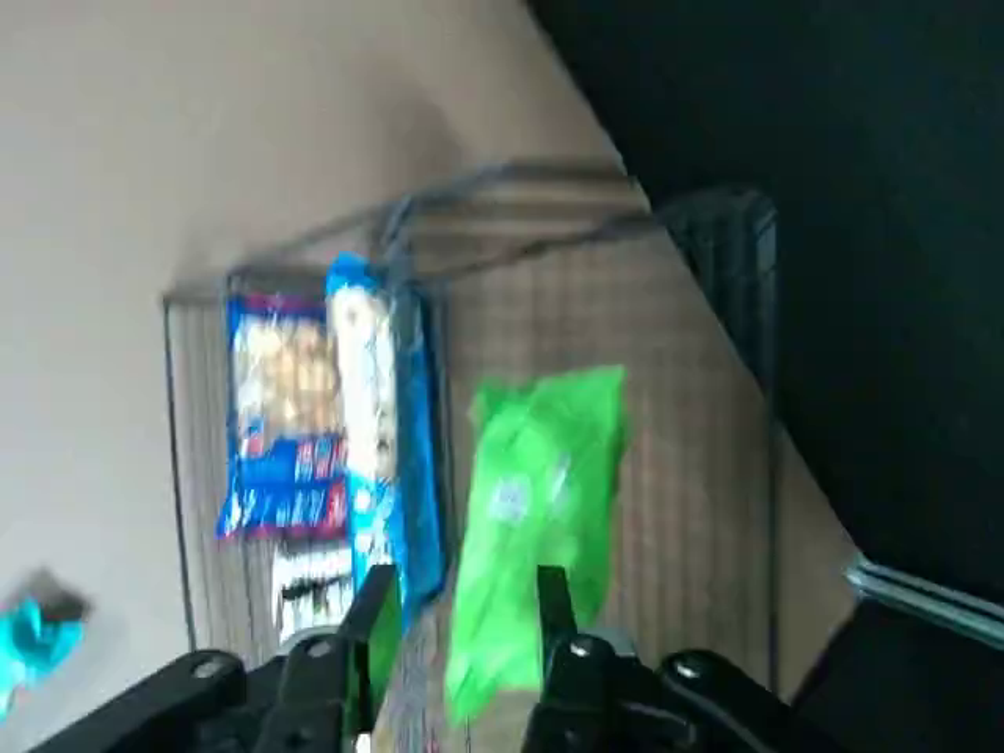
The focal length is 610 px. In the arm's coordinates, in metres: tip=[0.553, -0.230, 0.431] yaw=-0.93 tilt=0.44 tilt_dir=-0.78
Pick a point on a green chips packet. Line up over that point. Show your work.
Green chips packet: at (534, 469)
Going straight down, the gripper lands at: (301, 427)
Gap right in the image: about 0.040 m
Gap up in the image: about 0.020 m (measured parallel to the ground, though from here the point appears below the landing spot)
Image right, in the arm's axes = (cos(yaw), sin(yaw)) = (cos(-0.93), sin(-0.93)) = (0.598, -0.802)
Image up, in the arm's axes = (-sin(yaw), cos(yaw)) = (0.802, 0.598)
Move = gap right * image right + gap up * image up = 0.040 * (0.598, -0.802) + 0.020 * (0.802, 0.598) = (0.040, -0.020) m
Goal = tip + move = (0.553, -0.230) + (0.040, -0.020) = (0.593, -0.250) m
Distance to move = sqrt(0.040^2 + (-0.020)^2) = 0.045 m
Already lined up (within 0.02 m)? 0.045 >= 0.02, so no
